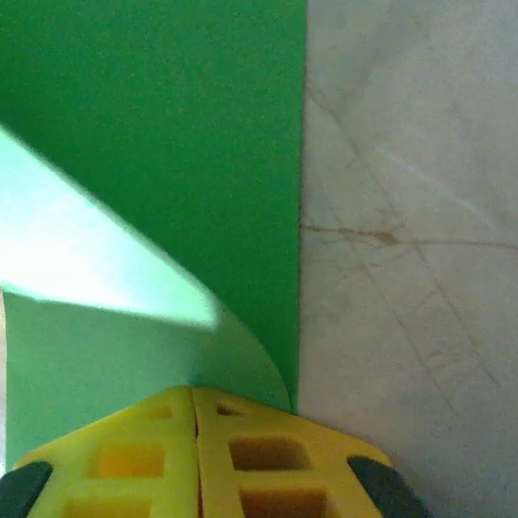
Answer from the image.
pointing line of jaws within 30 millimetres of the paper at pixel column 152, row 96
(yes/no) No.
